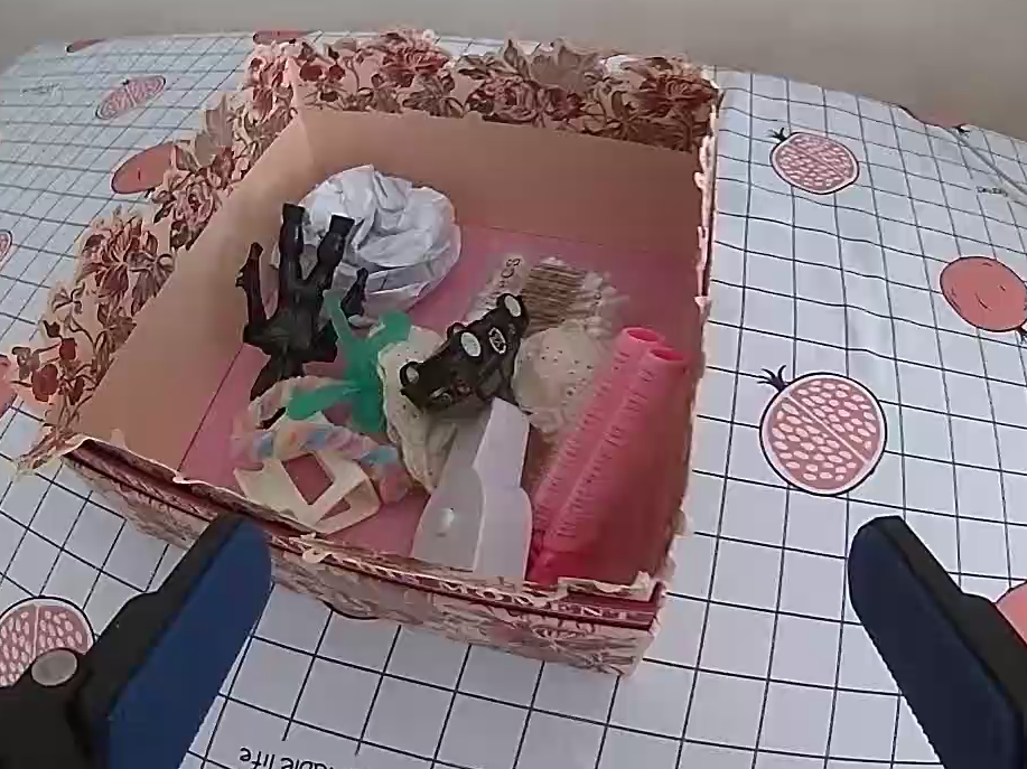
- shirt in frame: no
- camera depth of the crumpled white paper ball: 33.1 centimetres
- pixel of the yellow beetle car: no yellow beetle car visible
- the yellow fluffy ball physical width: no yellow fluffy ball visible
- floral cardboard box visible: yes
